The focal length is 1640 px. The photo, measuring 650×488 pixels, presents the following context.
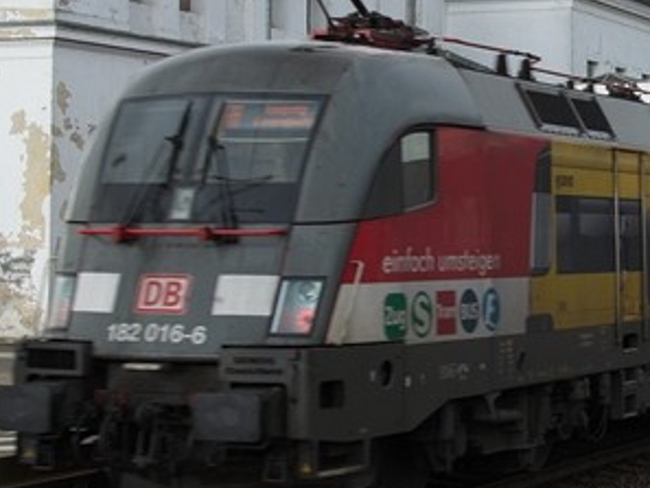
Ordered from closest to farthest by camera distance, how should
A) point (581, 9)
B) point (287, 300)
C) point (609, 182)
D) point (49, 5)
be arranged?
point (287, 300), point (609, 182), point (49, 5), point (581, 9)

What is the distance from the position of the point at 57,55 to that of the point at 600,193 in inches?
648

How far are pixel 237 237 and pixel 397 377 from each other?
4.26 ft

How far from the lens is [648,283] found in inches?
541

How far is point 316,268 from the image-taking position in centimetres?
967

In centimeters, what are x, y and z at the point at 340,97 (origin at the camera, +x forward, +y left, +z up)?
(1008, -9, 90)

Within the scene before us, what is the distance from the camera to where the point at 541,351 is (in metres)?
11.8

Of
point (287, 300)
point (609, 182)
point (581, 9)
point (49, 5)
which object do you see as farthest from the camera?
point (581, 9)

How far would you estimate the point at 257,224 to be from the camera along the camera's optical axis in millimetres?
9889

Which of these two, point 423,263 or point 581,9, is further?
point 581,9

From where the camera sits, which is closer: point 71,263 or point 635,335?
point 71,263

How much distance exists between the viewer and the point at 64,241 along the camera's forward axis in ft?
35.6

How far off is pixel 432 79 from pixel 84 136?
18.4 m

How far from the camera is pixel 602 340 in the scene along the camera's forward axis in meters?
12.8

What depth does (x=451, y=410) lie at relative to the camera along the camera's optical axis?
11.0 meters

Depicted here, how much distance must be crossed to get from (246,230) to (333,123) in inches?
33.0

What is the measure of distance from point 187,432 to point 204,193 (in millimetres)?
1483

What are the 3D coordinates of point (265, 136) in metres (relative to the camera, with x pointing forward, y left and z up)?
(10.15, 0.36, 0.66)

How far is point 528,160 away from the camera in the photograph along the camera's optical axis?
11607 mm

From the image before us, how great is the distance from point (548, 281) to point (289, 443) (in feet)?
10.3

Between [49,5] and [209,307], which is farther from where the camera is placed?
[49,5]

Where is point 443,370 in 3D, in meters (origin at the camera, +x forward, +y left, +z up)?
(10.58, -0.76, -0.82)

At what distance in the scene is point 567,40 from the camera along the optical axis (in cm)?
4439
